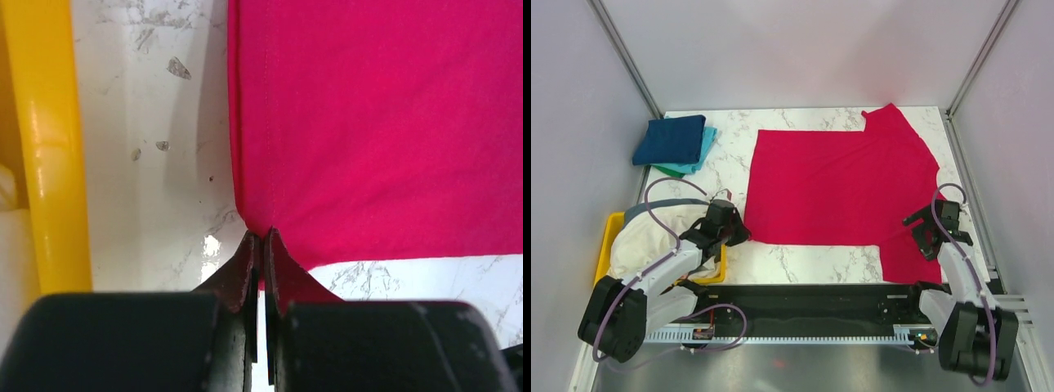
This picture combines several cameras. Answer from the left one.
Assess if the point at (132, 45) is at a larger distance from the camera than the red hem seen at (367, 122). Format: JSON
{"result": false}

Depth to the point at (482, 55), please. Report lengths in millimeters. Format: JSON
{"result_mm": 207}

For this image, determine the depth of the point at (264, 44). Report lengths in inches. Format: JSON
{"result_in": 5.9}

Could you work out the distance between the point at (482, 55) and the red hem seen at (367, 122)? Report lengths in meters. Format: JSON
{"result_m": 0.100}

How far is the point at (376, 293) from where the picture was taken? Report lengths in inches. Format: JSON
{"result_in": 9.0}

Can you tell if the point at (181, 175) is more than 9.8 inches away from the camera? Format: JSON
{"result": false}

